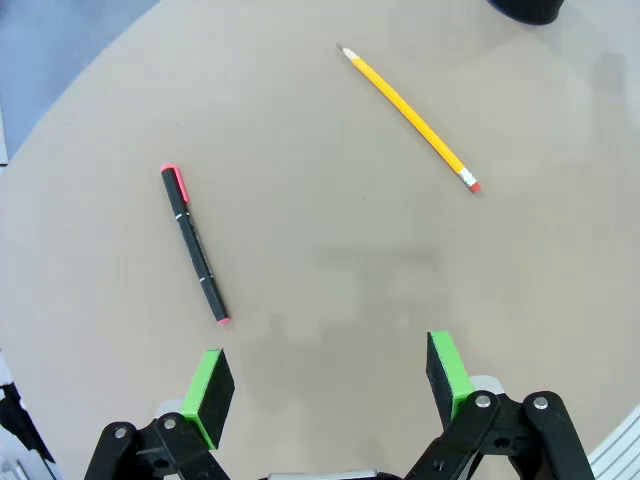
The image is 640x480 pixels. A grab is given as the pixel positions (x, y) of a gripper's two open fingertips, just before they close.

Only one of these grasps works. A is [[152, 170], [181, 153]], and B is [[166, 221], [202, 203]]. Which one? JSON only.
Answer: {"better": "B", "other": "slips"}

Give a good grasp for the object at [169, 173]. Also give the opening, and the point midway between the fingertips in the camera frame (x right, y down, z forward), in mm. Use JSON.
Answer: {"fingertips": [[178, 246], [210, 227]], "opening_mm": 31, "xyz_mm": [-98, -8, 268]}

